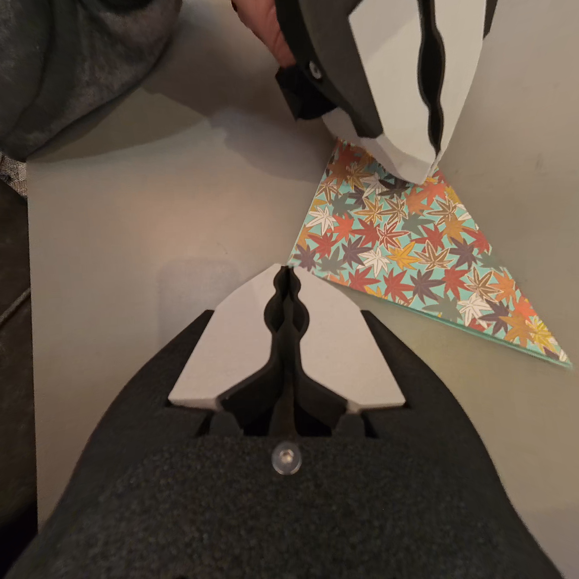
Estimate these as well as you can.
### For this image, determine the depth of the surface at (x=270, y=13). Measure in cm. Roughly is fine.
9 centimeters

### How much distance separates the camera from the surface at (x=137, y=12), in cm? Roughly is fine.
14 centimeters

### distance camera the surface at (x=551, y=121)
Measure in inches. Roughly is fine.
6 inches

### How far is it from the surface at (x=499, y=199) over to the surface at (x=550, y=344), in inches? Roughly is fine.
3 inches

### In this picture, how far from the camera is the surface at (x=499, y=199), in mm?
143 millimeters

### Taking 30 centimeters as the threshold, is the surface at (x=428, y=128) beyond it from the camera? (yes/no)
no

